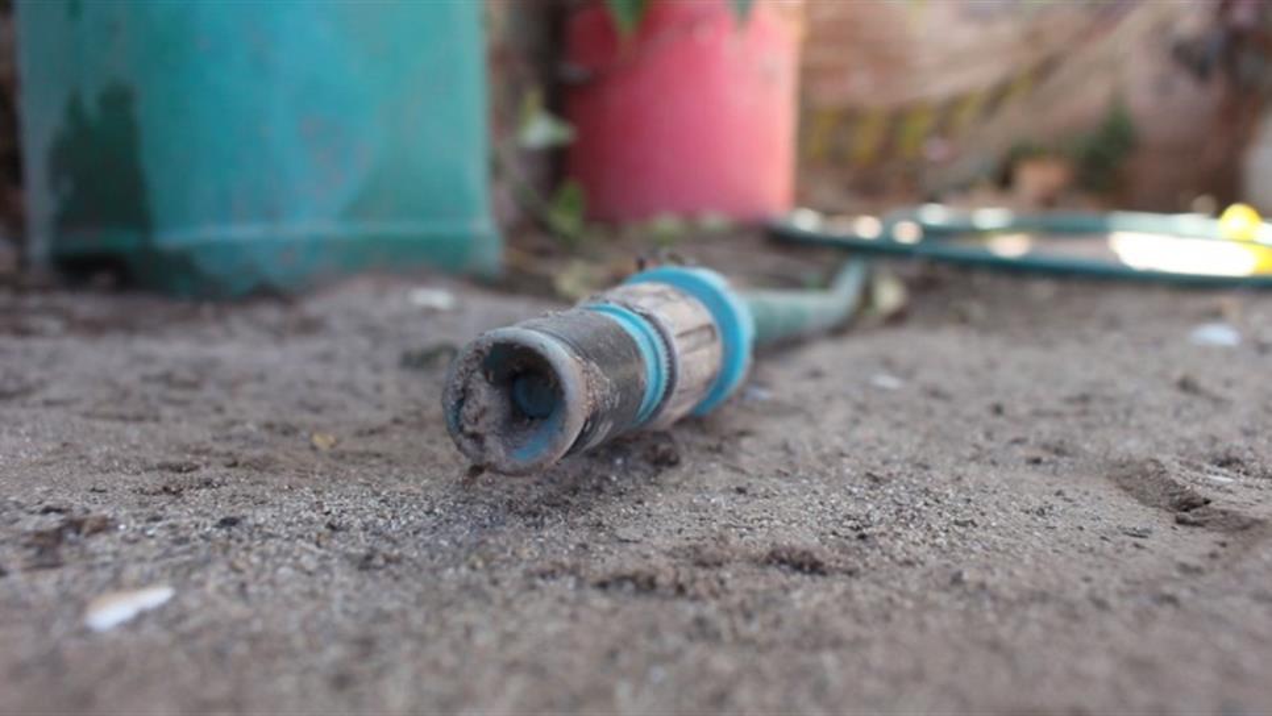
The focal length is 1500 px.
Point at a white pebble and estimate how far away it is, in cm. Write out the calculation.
Pixel: (124, 606)
Opposite edges: (84, 620), (173, 590)
Apparent span = sqrt((173 - 84)**2 + (620 - 590)**2) = 94 px
Actual span ~ 1.6 cm
Distance from the camera = focal length * actual span / apparent span = 1500 * 1.6 / 94 = 25.5 cm
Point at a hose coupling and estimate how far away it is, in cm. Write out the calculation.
Pixel: (598, 369)
Opposite edges: (448, 427), (751, 316)
Apparent span = sqrt((751 - 448)**2 + (427 - 316)**2) = 323 px
Actual span ~ 6.4 cm
Distance from the camera = focal length * actual span / apparent span = 1500 * 6.4 / 323 = 29.7 cm
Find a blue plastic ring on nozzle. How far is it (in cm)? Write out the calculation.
Pixel: (723, 319)
Opposite edges: (686, 267), (740, 383)
Apparent span = sqrt((740 - 686)**2 + (383 - 267)**2) = 128 px
Actual span ~ 3.1 cm
Distance from the camera = focal length * actual span / apparent span = 1500 * 3.1 / 128 = 36.3 cm
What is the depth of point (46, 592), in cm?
26.3
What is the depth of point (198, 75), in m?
0.496
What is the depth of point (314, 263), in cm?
53.3
